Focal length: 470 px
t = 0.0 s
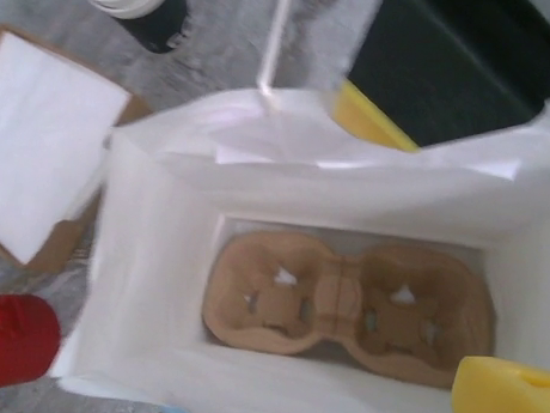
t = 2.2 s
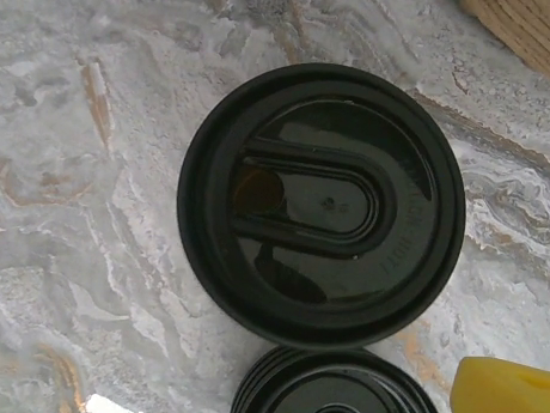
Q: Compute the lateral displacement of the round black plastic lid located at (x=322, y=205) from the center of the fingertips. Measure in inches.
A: 1.2 in to the right.
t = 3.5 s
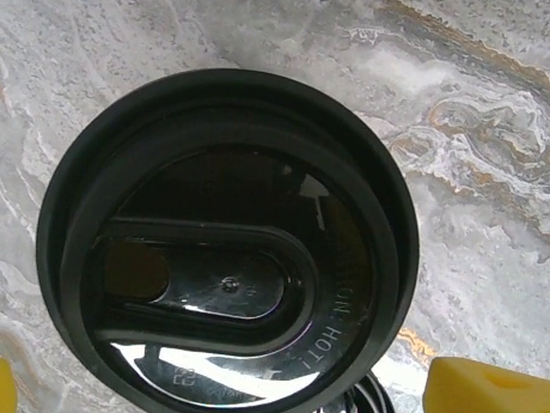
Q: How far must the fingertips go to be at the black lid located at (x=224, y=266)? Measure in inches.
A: Roughly 0.9 in.
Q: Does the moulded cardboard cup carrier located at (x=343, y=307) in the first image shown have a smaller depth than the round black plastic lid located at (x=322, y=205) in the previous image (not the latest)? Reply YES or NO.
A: NO.
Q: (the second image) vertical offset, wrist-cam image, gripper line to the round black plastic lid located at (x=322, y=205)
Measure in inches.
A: 0.5 in up.
